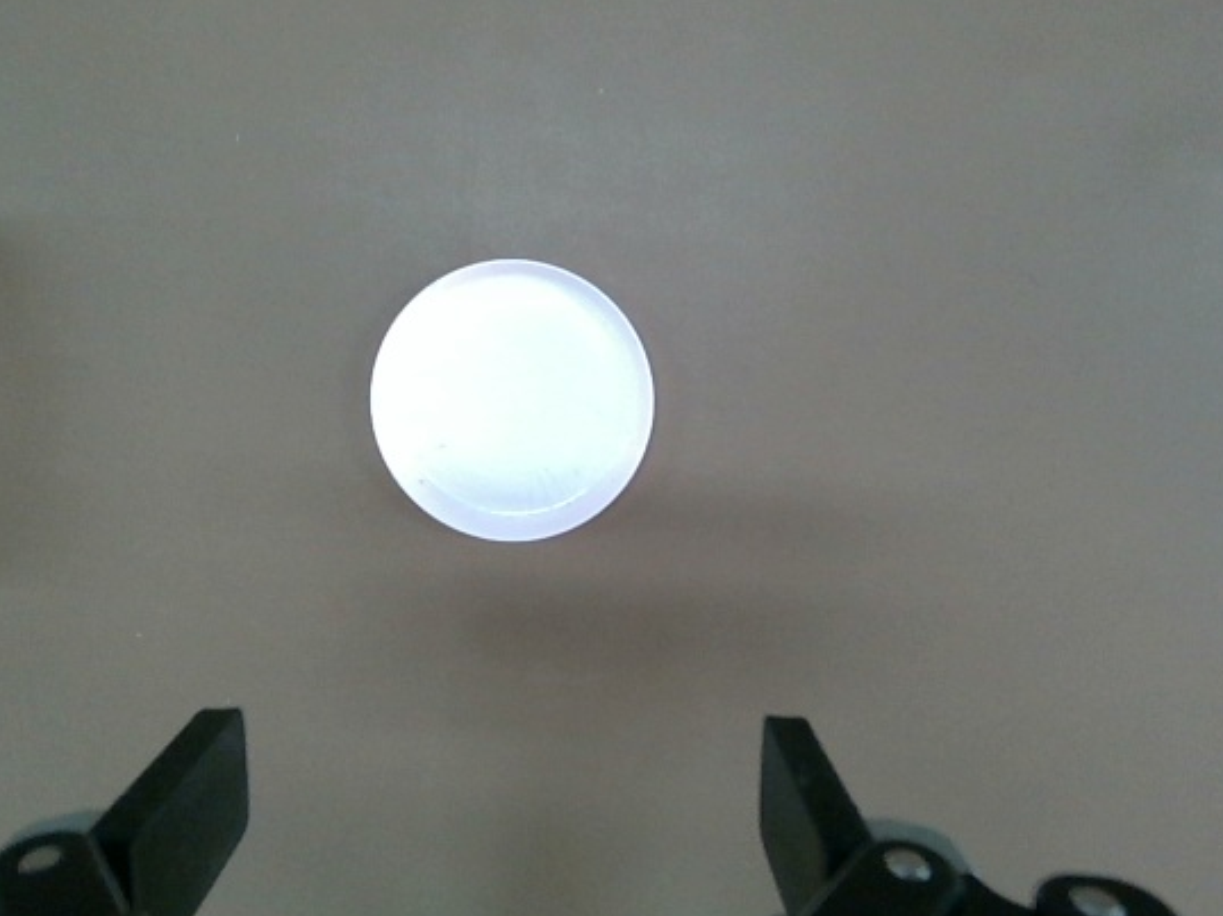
**Question:** Could a parallel gripper set to 0.1 meters close around the white plate seen at (x=510, y=378)? True or false?
**Answer:** false

**Question:** For this image, determine the depth of the white plate seen at (x=510, y=378). Measure in m. A rough figure will do. Digits only.
**Answer:** 0.58

